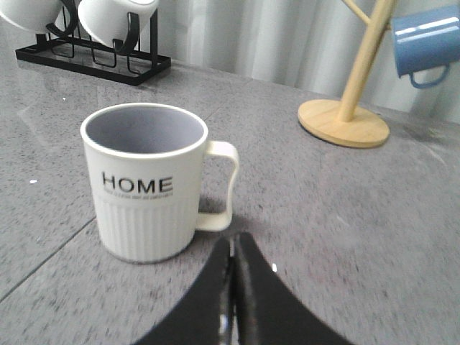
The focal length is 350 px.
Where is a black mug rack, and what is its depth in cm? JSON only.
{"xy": [74, 53], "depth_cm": 63.0}
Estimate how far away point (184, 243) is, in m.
0.269
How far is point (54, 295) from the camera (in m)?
0.231
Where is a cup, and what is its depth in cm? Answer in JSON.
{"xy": [146, 149], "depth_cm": 28.0}
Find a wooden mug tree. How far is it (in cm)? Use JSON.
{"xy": [341, 122], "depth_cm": 49.0}
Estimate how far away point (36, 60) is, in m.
0.579
